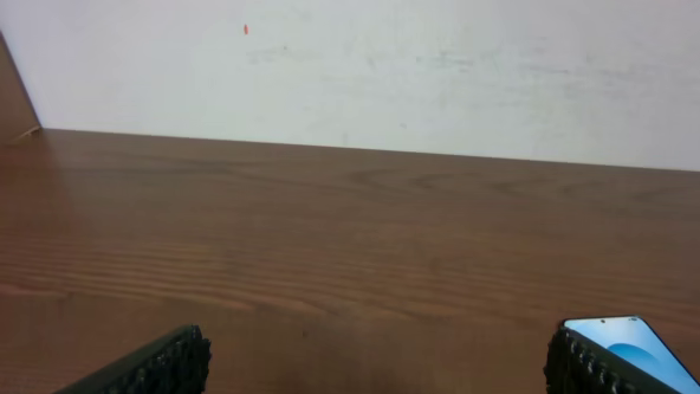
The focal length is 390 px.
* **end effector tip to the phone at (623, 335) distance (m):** 0.29
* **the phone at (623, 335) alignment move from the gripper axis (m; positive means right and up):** [0.19, -0.15]
